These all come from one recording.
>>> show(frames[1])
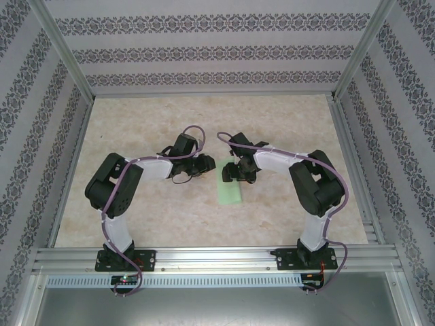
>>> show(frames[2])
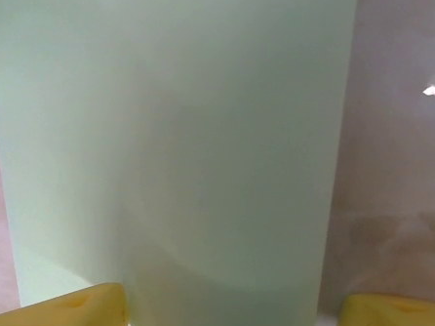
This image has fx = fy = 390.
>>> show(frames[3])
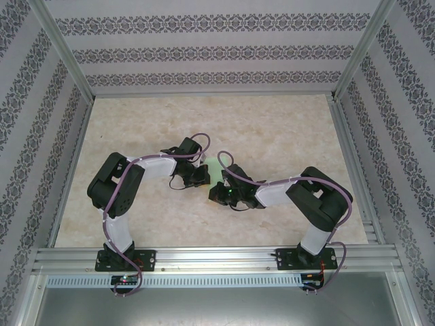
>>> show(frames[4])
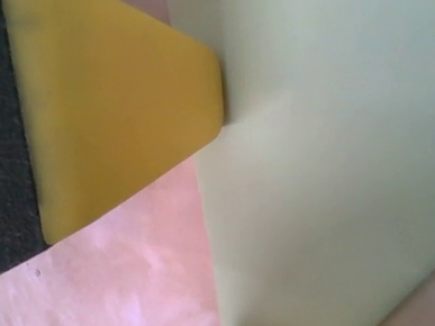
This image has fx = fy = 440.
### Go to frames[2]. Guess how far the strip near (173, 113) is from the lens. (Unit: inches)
2.9

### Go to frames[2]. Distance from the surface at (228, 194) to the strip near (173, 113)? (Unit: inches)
0.7

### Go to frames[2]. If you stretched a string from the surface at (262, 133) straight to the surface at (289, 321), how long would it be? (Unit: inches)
1.7

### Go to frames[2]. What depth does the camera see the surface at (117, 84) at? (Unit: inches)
3.0

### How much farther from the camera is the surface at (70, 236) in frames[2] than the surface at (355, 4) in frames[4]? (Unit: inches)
1.1

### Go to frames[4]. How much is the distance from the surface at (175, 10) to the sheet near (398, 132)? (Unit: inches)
2.1

